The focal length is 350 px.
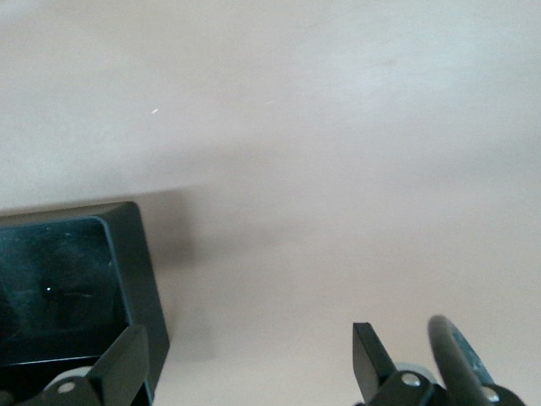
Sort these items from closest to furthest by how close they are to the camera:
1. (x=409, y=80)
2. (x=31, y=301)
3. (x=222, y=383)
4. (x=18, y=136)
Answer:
(x=409, y=80), (x=18, y=136), (x=31, y=301), (x=222, y=383)

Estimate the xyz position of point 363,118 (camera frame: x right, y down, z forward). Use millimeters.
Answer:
(108, -99, 404)

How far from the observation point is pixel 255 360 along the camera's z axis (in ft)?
1.603

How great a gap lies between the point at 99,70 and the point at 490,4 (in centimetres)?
44.1

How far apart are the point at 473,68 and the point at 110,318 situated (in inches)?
20.92

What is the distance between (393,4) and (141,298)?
43.0cm

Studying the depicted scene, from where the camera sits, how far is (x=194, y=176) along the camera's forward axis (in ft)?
1.405

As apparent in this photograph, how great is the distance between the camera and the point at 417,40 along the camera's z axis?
1.253 ft

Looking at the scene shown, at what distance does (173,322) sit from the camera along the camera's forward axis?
1.568ft

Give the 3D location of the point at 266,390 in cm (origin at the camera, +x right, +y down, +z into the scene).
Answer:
(-0.5, 27.0, 50.0)

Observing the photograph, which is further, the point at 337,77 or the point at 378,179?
the point at 378,179

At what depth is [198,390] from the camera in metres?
0.504

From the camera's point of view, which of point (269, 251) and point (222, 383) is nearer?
point (269, 251)

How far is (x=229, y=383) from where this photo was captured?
0.499 metres

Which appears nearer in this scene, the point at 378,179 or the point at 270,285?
the point at 378,179

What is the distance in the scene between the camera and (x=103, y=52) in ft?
1.305

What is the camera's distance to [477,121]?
0.400m

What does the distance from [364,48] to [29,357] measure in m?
0.571

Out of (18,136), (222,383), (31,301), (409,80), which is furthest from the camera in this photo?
(222,383)

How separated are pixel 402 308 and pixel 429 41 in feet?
1.079

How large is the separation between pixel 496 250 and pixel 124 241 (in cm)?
44.7

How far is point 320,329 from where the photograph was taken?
47.3 centimetres

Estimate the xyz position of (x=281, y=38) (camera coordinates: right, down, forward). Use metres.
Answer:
(0.012, -0.184, 0.387)
